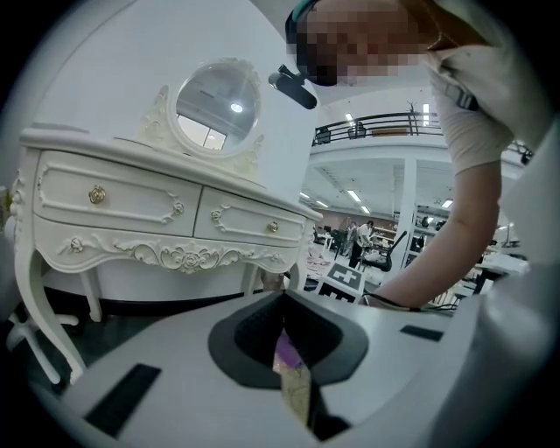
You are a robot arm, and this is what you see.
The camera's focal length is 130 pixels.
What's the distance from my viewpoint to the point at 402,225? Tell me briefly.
About 162.2 cm.

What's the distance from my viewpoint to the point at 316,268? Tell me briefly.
About 75.7 cm.

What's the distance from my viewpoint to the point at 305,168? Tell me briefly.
About 108.9 cm.

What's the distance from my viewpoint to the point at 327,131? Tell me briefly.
About 314.2 cm.

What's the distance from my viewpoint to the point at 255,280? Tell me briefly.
About 83.0 cm.

